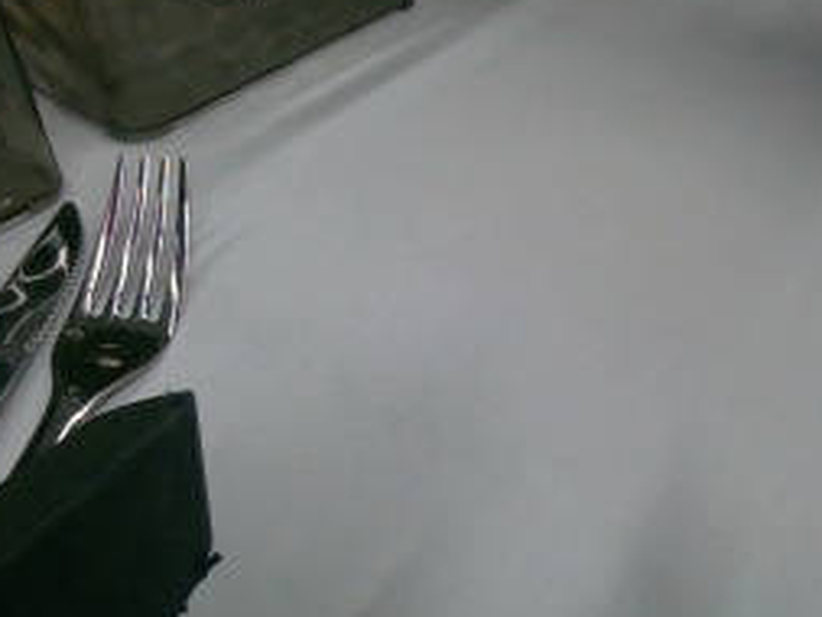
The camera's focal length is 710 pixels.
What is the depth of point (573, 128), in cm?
25.0
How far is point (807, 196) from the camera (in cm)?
24.2
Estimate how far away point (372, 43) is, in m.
0.267
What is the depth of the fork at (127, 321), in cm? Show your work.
Real size ≈ 2.5 cm
Edge pixels: (75, 303), (170, 337)
Apparent size = √((170 − 75)² + (337 − 303)²) = 101 px
Distance from the camera = focal length × real size / apparent size = 710 × 2.5 / 101 = 17.6 cm
